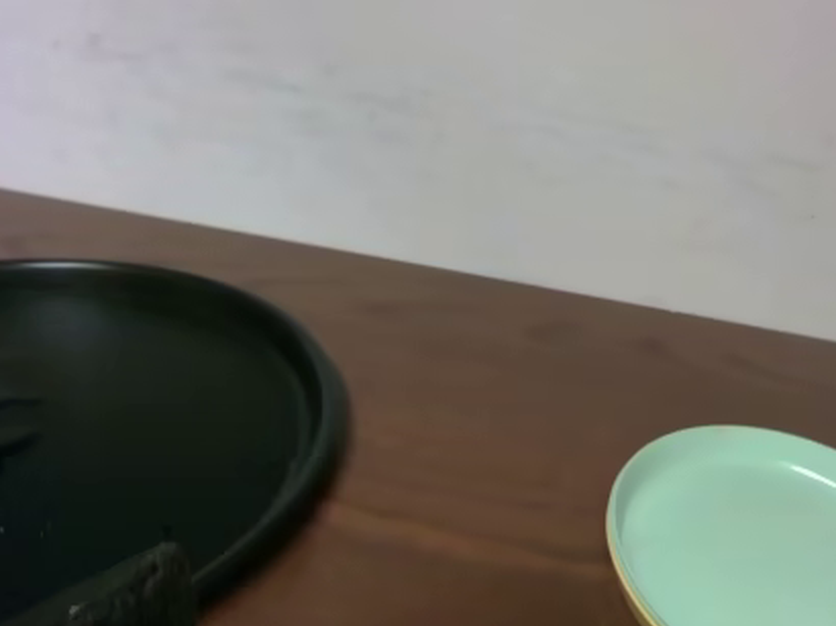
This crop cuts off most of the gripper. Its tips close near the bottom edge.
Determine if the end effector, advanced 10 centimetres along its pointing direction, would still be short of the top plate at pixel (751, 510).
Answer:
Yes
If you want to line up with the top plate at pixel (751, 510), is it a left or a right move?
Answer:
Right
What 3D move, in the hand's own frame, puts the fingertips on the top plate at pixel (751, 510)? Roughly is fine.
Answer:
Right by 13 centimetres, down by 16 centimetres, forward by 23 centimetres
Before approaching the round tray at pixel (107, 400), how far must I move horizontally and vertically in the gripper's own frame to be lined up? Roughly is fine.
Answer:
Left by 24 centimetres, down by 11 centimetres
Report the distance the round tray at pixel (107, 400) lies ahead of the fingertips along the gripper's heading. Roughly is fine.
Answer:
26 centimetres
